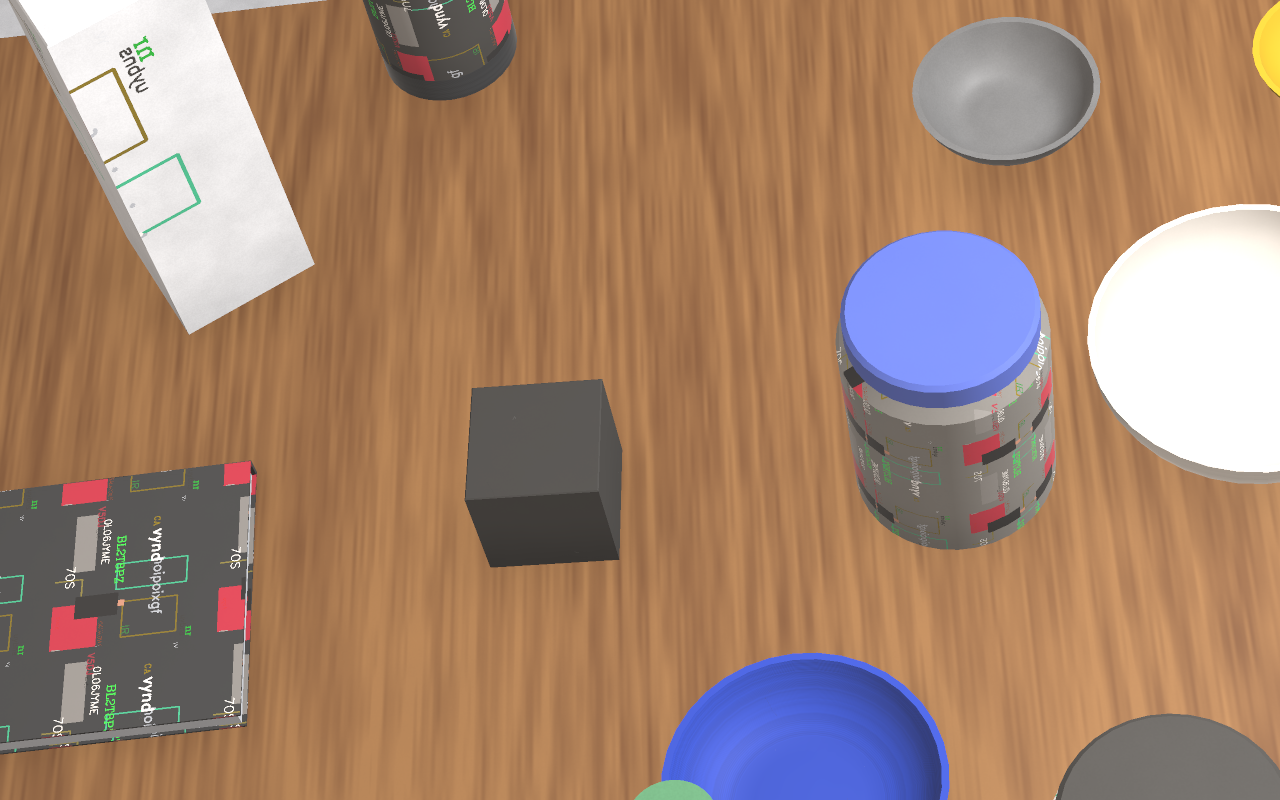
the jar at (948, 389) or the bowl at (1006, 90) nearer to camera jar
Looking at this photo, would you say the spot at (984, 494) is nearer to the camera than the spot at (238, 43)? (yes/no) Yes
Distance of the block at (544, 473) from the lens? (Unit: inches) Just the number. 45.2
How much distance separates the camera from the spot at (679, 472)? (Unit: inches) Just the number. 47.5
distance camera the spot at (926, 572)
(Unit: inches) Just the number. 45.6
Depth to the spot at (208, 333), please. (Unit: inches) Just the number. 50.8
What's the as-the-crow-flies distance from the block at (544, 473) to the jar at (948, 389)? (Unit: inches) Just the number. 7.3
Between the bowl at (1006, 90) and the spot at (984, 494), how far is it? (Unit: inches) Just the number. 10.1
